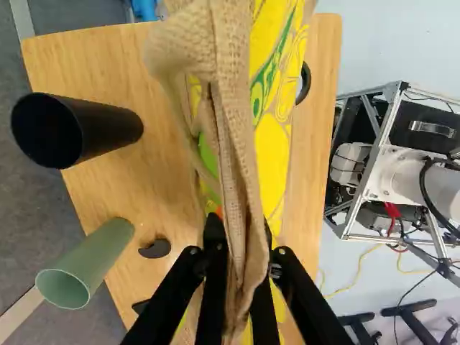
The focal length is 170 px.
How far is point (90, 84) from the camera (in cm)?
32.6
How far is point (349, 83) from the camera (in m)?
0.959
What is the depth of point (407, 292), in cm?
157.0
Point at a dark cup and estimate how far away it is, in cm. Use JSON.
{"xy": [60, 131], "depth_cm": 24.5}
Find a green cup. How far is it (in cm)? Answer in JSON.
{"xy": [67, 284], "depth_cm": 29.8}
